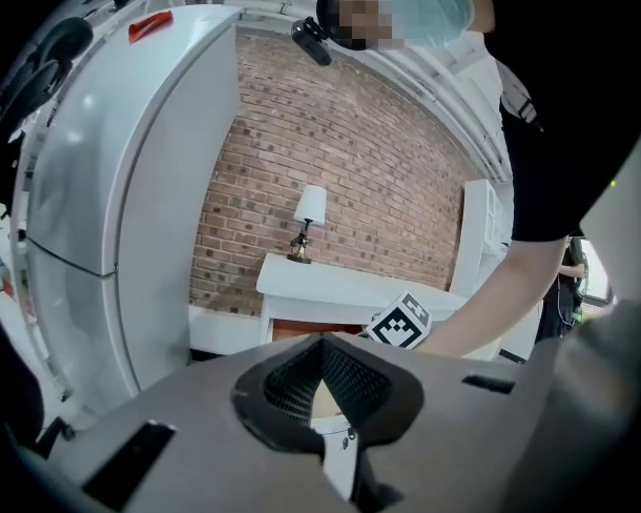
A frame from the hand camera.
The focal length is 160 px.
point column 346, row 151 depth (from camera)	926 mm.
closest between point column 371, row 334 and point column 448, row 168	Point column 371, row 334.
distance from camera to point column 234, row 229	789 mm.
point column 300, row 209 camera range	760 mm.
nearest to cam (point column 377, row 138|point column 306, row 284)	Point column 306, row 284.
